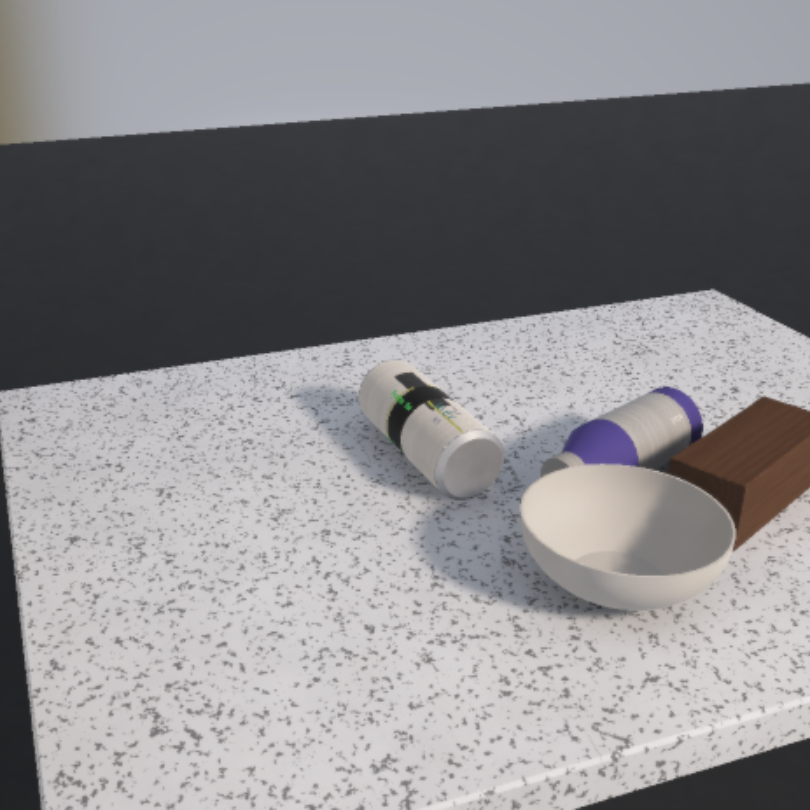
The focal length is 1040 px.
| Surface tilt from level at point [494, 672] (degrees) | 0 |
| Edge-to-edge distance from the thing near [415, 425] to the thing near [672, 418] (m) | 0.027 |
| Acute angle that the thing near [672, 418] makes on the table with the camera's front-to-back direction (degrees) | 46 |
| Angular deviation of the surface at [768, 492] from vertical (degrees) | 0 |
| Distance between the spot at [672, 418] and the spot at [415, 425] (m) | 0.179 |
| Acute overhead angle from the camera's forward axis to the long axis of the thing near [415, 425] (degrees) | 27 |
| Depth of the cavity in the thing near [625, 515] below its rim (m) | 0.044 |
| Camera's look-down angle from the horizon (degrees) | 26 |
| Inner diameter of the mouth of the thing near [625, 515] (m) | 0.118 |
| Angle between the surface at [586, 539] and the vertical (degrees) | 56 |
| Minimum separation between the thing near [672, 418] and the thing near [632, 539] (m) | 0.010 |
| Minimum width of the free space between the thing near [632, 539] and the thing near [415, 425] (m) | 0.055 |
